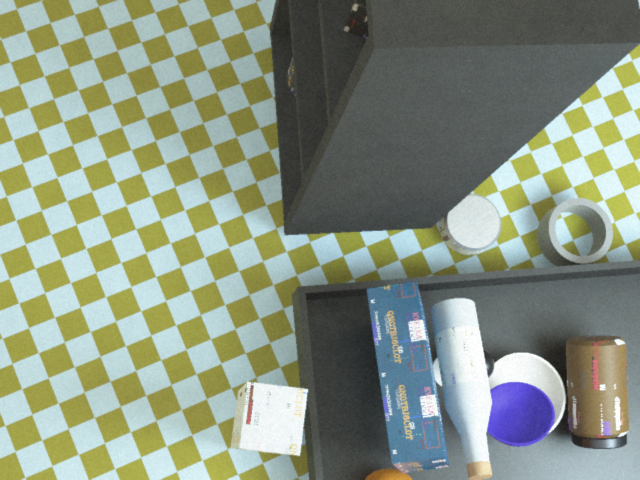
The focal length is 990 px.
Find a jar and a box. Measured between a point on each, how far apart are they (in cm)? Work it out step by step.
Jar: pixel (597, 391), depth ≈ 133.1 cm
Box: pixel (407, 378), depth ≈ 118.3 cm
Difference across the image ≈ 27.1 cm
Depth difference = 133.1 - 118.3 = 14.8 cm
Total distance = sqrt(difference across the image^2 + depth difference^2) = sqrt(27.1^2 + 14.8^2) = 30.9 cm
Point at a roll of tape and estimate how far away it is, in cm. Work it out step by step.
Position in the image: (592, 219)
Edge pixels: (537, 232), (612, 232)
Size in the image = 612 - 537 = 75 px
Physical size ≈ 10.5 cm
Distance = focal length * physical size / size in the image = 990 * 10.5 / 75 = 138.6 cm
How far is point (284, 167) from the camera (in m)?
1.412
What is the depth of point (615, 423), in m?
1.332
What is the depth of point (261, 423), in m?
1.152
